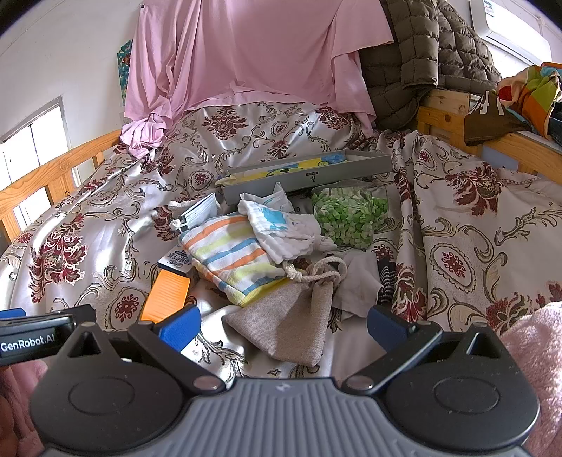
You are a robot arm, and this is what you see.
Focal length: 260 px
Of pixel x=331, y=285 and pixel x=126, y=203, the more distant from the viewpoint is pixel x=126, y=203.
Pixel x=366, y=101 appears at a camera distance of 79.6cm.
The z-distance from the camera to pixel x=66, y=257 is 32.0cm.
